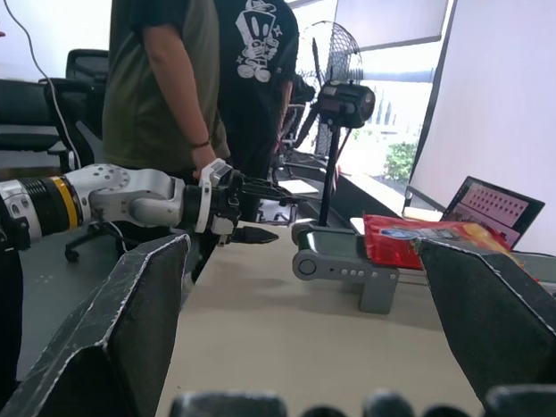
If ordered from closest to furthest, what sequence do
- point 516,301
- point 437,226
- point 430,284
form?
point 516,301 → point 430,284 → point 437,226

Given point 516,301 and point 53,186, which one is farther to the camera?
point 53,186

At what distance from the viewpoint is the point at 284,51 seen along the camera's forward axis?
1.07 metres

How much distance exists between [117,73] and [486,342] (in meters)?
0.98

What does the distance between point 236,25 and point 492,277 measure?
3.588 feet

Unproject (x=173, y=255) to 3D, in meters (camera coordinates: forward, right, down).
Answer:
(0.086, -0.025, 0.011)

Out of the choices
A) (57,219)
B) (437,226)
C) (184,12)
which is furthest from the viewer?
(184,12)

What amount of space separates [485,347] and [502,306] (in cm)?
1.1

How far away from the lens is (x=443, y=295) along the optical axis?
90 millimetres

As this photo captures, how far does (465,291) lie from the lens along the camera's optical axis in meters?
0.08

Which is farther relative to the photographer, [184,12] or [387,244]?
[184,12]

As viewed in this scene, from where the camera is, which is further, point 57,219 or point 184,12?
point 184,12

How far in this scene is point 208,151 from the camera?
2.845ft

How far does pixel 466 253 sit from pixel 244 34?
108.0 cm

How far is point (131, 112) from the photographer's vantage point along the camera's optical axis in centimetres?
87.5

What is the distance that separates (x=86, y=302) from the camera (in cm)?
6.5

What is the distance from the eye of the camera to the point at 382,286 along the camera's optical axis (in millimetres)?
457

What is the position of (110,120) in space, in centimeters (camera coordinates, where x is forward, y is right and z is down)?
(89.7, -42.9, -22.4)

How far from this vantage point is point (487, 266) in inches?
2.89

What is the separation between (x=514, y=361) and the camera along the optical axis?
0.220 feet

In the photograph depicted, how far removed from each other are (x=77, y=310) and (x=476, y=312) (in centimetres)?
8.1

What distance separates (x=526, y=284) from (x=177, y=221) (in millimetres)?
398

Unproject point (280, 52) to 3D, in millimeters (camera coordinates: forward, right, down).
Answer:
(1065, 8, -474)
